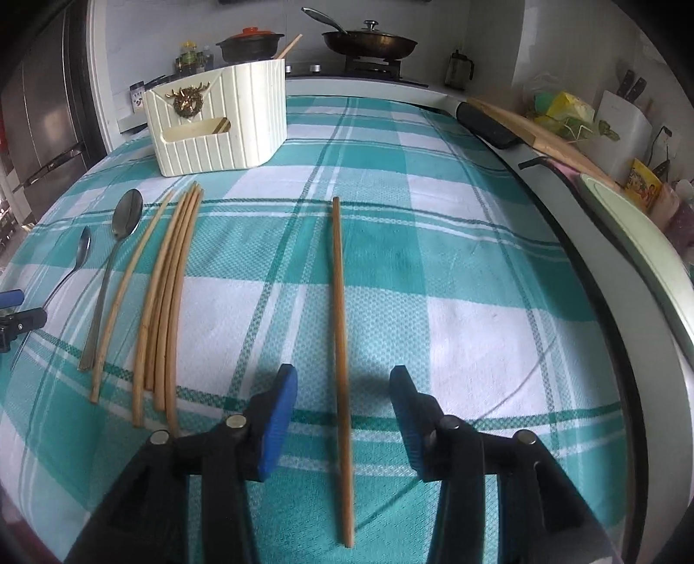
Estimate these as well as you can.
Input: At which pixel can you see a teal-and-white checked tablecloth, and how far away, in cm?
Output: (456, 269), 17.5 cm
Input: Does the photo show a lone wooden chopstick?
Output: Yes.
